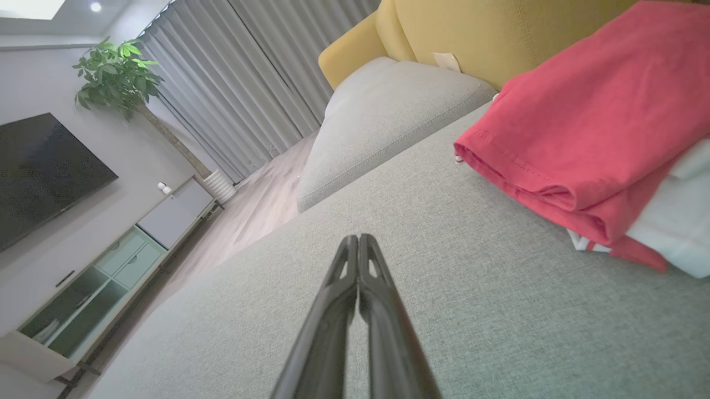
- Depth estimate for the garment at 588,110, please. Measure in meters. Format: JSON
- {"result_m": 0.17}
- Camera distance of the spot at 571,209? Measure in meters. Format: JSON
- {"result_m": 0.14}
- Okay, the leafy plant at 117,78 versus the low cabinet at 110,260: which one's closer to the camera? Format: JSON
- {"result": "low cabinet"}
